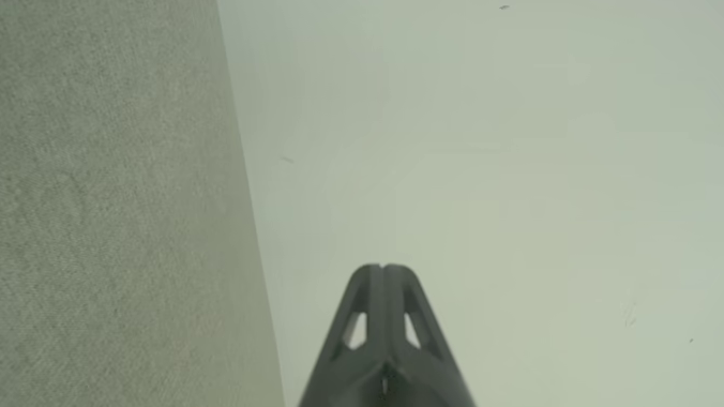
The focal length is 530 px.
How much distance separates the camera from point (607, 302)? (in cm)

60.9 cm

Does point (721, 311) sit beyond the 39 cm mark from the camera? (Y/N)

Y

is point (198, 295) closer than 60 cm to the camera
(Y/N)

Y

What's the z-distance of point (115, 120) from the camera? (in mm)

227 mm

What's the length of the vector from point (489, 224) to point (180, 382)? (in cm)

39.9 cm

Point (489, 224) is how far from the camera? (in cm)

58.8 cm

